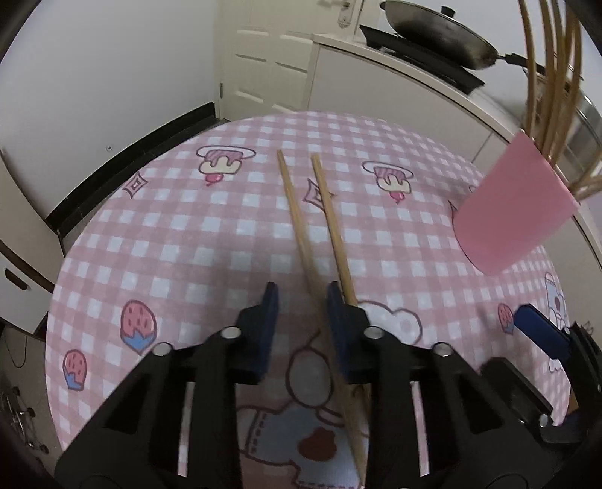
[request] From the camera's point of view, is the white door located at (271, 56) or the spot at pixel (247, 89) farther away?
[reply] the spot at pixel (247, 89)
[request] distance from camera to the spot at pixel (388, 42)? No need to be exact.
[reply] 33 cm
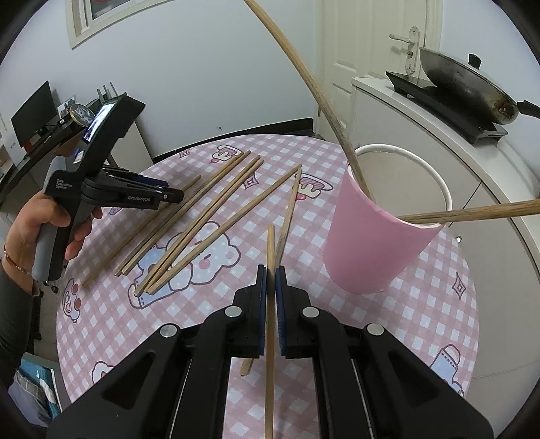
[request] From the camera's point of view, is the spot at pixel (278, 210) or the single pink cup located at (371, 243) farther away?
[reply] the spot at pixel (278, 210)
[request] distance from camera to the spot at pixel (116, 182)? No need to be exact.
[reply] 15 cm
